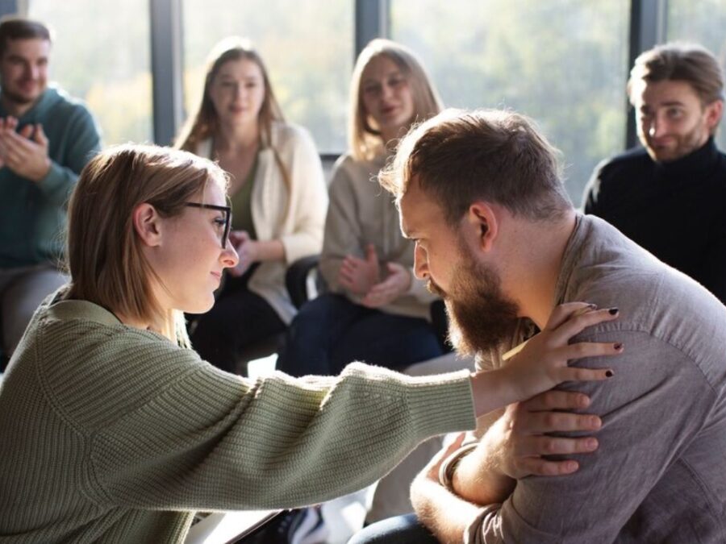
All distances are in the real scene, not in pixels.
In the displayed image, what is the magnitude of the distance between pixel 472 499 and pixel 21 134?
8.19 ft

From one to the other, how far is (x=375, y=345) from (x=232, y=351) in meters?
0.47

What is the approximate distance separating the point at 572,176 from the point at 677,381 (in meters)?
3.35

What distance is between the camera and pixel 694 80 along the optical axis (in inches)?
122

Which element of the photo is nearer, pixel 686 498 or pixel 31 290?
pixel 686 498

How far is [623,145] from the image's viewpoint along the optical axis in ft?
14.8

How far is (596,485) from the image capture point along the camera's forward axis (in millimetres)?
1445

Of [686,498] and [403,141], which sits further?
[403,141]

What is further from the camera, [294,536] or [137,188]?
[294,536]

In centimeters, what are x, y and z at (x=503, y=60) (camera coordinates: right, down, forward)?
(60, -90, 469)

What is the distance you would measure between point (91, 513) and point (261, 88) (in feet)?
8.20

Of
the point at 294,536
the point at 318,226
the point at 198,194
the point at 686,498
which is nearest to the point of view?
the point at 686,498

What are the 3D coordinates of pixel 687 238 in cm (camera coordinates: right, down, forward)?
(90, -9, 307)

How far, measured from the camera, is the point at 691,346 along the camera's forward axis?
1.45 metres

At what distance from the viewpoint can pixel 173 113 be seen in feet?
16.3

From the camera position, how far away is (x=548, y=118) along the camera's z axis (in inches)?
184

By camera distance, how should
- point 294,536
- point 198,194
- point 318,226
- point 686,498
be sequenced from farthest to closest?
point 318,226 → point 294,536 → point 198,194 → point 686,498

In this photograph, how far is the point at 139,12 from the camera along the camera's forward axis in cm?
496

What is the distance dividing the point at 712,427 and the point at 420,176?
554mm

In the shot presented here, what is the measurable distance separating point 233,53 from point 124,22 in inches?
53.1

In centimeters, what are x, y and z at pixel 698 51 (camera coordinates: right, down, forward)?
(96, -63, 317)

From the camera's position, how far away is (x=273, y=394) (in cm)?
155

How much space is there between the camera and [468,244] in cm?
166
